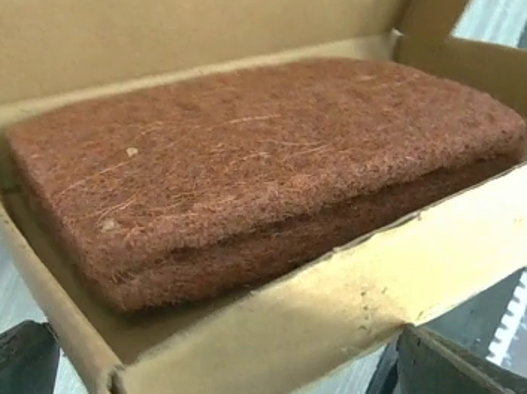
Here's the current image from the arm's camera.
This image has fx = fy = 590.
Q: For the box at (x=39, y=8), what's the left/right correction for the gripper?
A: Left by 2.2 inches
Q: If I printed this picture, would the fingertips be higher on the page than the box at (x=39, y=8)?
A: No
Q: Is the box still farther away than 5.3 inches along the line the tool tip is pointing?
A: No
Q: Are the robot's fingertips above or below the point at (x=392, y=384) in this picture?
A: Above
